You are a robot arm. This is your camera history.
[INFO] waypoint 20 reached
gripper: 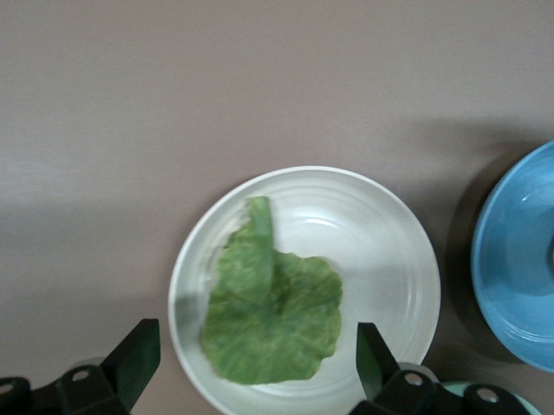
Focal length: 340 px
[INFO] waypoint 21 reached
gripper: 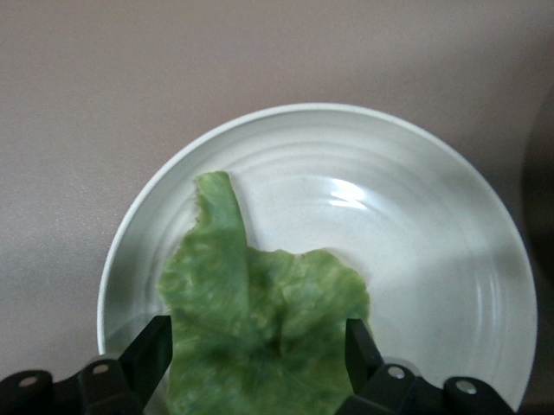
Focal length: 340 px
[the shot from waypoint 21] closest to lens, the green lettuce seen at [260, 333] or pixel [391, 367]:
Pixel [391, 367].
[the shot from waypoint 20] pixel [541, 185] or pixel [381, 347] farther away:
Pixel [541, 185].
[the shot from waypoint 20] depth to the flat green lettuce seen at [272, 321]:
10in.
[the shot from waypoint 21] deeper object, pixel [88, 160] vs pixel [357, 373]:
Pixel [88, 160].
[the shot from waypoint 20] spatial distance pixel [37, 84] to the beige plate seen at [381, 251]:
11in.
